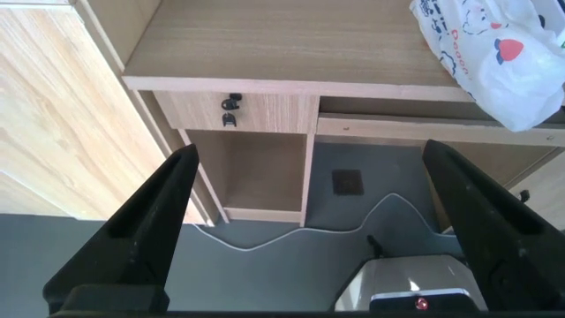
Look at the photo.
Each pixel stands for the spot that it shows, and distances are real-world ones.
What's the spatial distance between the spot at pixel <387, 19> and the spot at pixel <264, 236>?
Answer:
around 72 cm
Length of the straight line joining the spot at pixel <54, 72> and the spot at pixel <297, 230>?
Answer:
around 77 cm
Is the gap between the camera and the spot at pixel <387, 19> smaller than 120 cm? Reply YES or NO.
Answer:
YES
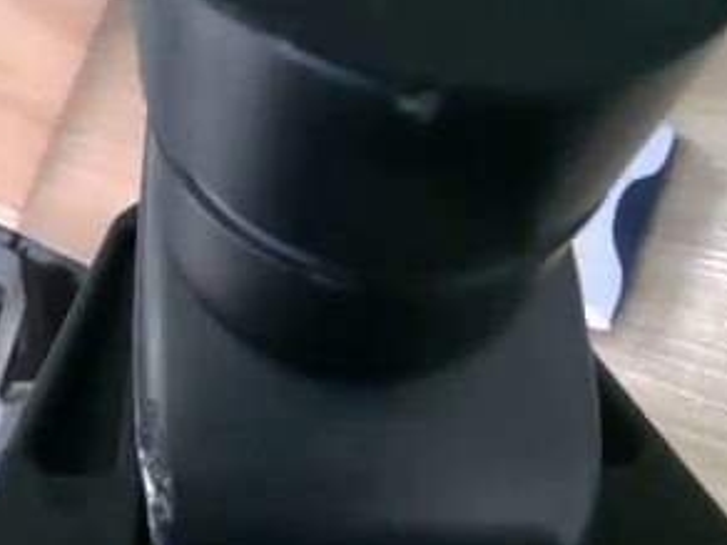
What's the spatial distance between the spot at pixel <250, 476> and the spot at pixel <115, 115>?
Answer:
around 88 cm
Length of the straight line joining the spot at pixel <6, 297> and the spot at pixel <698, 138>?
Answer:
around 191 cm
Is the gap between the camera and the spot at pixel <653, 372> smaller than 23 cm? Reply YES or NO.
Answer:
NO
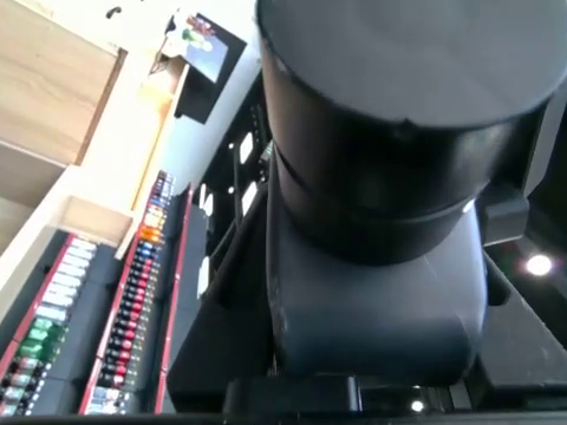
What's the spatial distance between the spot at pixel <123, 67> and the spot at pixel <95, 123>?
Answer:
around 15 cm
Length of the straight line joining the spot at pixel <186, 34> and the spot at pixel <89, 28>?
Answer:
around 109 cm
Is the gap between the camera and the spot at pixel <89, 28> smaller than 40 cm? Reply YES or NO.
Answer:
NO
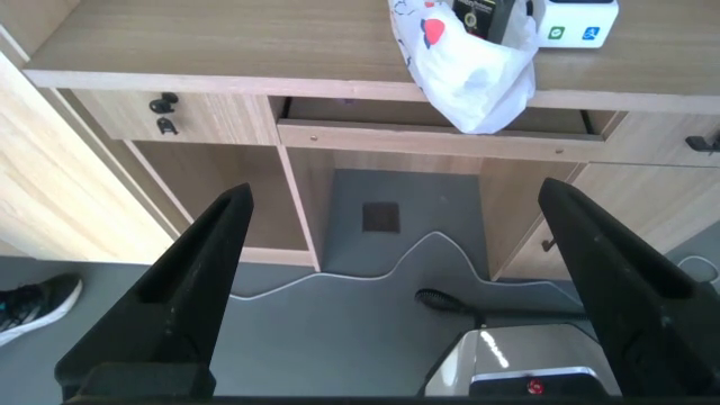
What's the spatial distance between the spot at pixel <612, 342> and the spot at pixel <480, 42>?
Answer:
around 31 cm
Length of the straight line joining the spot at pixel <449, 68> and the spot at pixel <107, 53>?
Answer:
around 44 cm
Is the gap between the camera and the spot at pixel <623, 304> smaller than 4 cm? Reply YES or NO.
Answer:
NO
